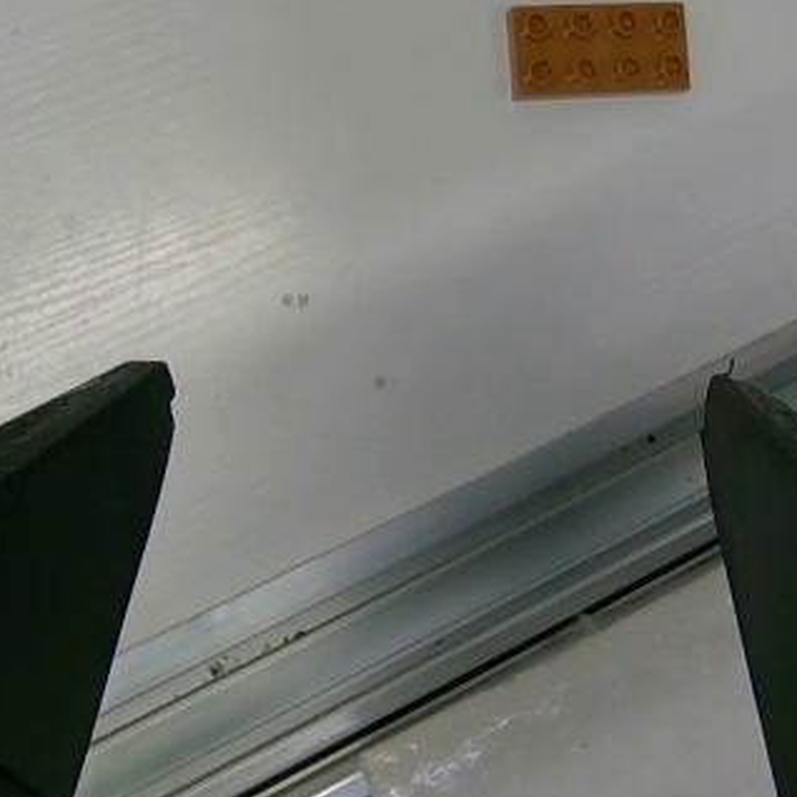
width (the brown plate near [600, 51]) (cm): 3.3
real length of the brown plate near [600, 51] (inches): 2.6
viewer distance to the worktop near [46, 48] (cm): 32.1
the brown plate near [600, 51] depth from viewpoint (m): 0.346
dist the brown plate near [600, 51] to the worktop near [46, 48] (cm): 18.7
